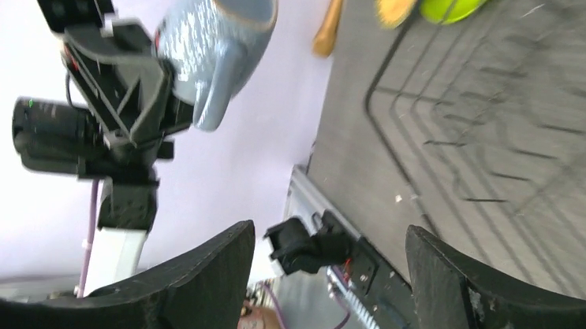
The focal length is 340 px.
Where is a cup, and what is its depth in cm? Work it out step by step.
Location: (215, 47)
Endpoints: (161, 21), (252, 73)
Size in the image = sqrt((252 - 161)^2 + (73 - 21)^2) = 105 px
Real size ≈ 6.6 cm
Distance from the camera = focal length * real size / size in the image = 340 * 6.6 / 105 = 21.4 cm
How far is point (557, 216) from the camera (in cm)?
32.5
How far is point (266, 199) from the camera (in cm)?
89.4
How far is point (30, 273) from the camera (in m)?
0.670
